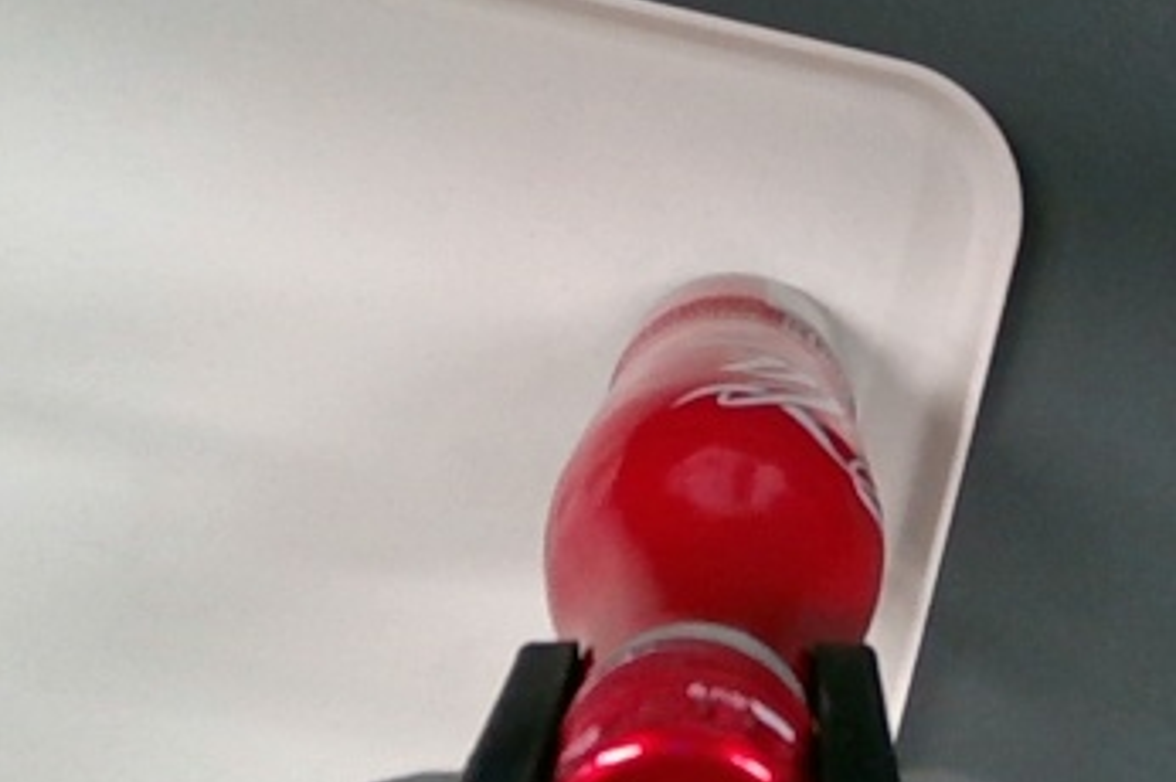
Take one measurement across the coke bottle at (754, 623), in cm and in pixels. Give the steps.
Real size ≈ 4.1 cm
Edge pixels: (555, 623), (868, 623)
Size in pixels = 868 - 555 = 313 px
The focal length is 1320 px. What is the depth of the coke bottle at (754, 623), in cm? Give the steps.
Depth = focal length · real size / size in pixels = 1320 · 4.1 / 313 = 17.3 cm
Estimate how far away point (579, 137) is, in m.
0.31
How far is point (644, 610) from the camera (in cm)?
16.1
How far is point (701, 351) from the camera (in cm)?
22.0
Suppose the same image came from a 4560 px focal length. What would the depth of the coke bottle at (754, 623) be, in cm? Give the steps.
Depth = focal length · real size / size in pixels = 4560 · 4.1 / 313 = 59.7 cm
